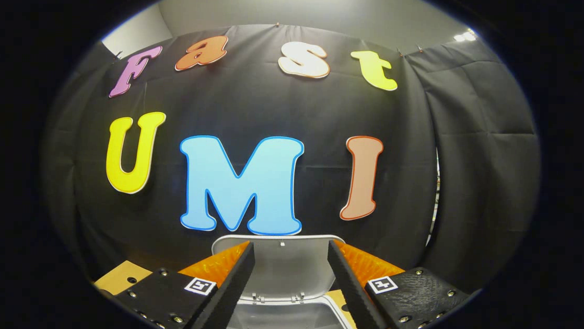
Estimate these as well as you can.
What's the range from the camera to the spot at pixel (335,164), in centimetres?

45.8

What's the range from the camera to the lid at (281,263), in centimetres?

19.7

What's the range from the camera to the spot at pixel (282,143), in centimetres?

42.3

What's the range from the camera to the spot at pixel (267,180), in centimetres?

41.1

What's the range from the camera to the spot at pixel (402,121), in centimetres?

52.0

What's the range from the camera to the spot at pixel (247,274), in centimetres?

10.7

